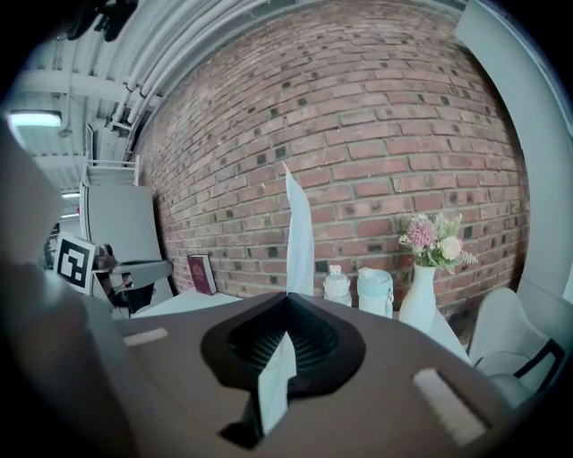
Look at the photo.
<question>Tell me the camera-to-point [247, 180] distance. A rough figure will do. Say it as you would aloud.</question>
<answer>fifty centimetres</answer>
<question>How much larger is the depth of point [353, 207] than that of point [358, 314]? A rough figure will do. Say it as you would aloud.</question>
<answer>thirty-one centimetres</answer>
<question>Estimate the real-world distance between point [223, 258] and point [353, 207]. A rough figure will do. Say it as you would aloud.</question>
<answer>sixty centimetres</answer>
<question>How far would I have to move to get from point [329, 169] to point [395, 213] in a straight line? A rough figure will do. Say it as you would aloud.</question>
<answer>twenty-four centimetres</answer>
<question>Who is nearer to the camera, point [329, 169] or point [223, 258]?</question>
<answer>point [329, 169]</answer>
